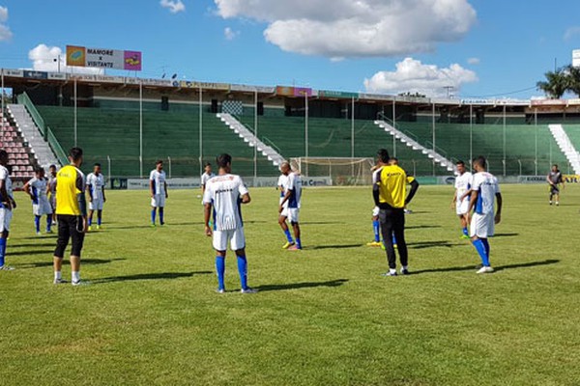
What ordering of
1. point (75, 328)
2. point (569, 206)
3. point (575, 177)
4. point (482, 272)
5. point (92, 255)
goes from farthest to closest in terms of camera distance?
point (575, 177)
point (569, 206)
point (92, 255)
point (482, 272)
point (75, 328)

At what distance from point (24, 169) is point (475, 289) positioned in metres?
43.7

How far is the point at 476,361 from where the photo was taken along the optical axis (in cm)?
582

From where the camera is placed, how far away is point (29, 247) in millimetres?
14555

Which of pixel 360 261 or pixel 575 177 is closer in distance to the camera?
pixel 360 261

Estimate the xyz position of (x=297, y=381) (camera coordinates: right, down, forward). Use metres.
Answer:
(0.06, 1.62, 5.30)

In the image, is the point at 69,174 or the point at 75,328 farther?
the point at 69,174

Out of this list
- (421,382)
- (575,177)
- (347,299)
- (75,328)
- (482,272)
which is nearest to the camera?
(421,382)

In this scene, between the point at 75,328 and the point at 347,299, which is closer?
the point at 75,328

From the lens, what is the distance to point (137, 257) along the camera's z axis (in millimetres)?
12836

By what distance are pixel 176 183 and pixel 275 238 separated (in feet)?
116

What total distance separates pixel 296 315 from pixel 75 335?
2.58m

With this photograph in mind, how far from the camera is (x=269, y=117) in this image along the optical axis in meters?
68.6

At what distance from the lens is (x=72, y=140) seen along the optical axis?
52.6 meters

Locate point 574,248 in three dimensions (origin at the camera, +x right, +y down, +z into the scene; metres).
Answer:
(6.39, 1.25, 13.83)

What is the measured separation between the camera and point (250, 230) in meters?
18.2

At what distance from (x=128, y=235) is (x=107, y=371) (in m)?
11.6

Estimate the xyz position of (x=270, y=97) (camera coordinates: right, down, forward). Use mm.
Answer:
(-2339, -11241, 72750)

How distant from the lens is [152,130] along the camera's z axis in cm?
5884

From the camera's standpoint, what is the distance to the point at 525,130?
254 feet

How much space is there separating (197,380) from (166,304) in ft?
10.0

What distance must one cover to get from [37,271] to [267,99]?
63.1 metres

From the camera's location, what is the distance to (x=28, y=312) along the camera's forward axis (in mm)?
7848
